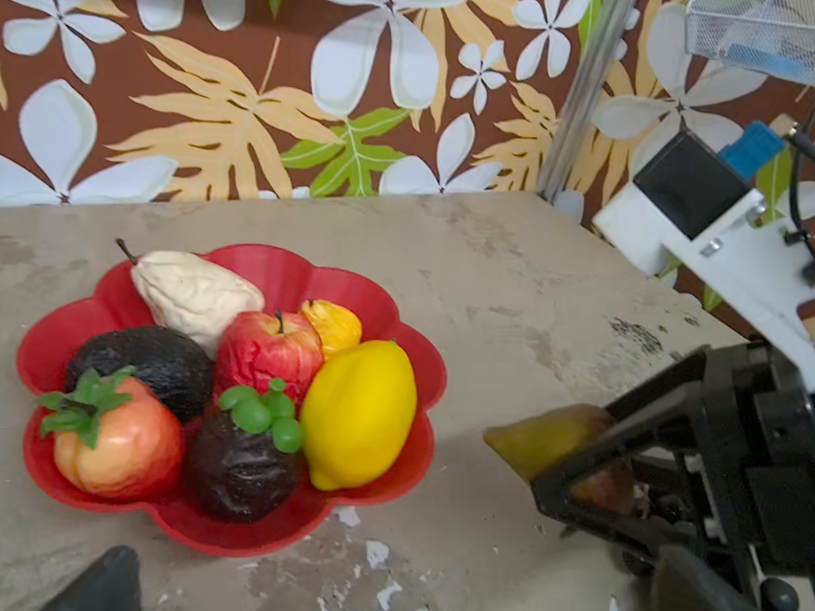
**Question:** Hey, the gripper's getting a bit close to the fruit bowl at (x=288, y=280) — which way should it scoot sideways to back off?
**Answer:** right

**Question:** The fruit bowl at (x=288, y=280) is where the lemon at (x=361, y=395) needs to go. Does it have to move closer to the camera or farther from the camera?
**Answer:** farther

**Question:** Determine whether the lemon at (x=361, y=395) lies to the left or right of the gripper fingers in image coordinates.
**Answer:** left

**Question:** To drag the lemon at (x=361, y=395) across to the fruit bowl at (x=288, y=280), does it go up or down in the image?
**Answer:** up

